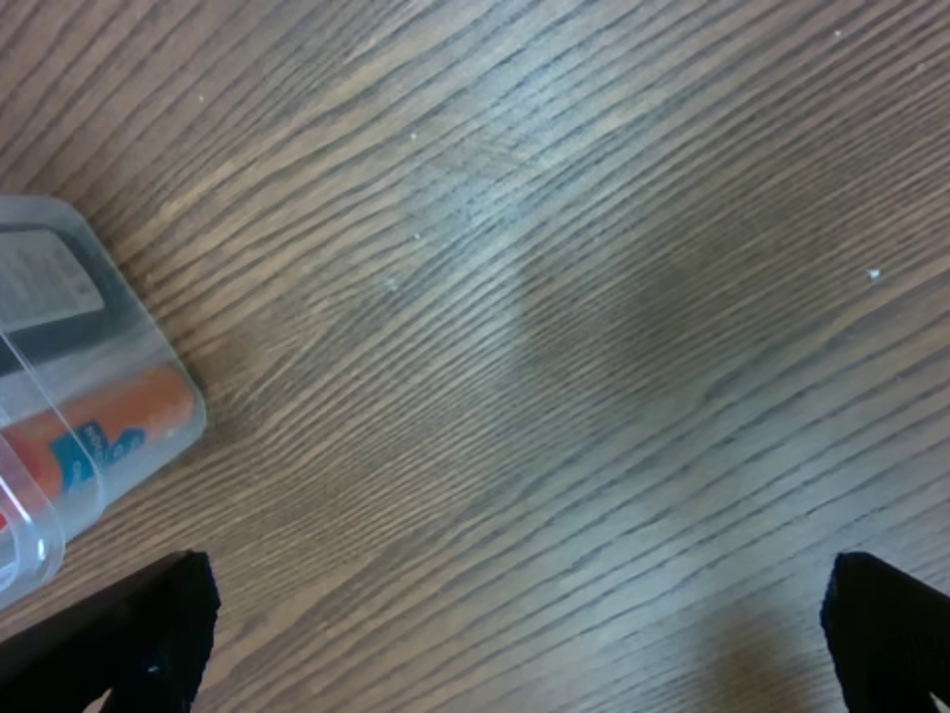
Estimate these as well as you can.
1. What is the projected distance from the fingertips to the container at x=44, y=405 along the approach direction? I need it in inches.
The container at x=44, y=405 is 4.1in ahead.
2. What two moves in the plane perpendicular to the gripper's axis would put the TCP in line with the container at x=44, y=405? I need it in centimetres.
Move the gripper 14.8cm to the left and 2.7cm down.
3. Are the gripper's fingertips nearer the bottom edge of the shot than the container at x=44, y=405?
Yes.
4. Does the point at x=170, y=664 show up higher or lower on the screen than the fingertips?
The point at x=170, y=664 is lower in the image.
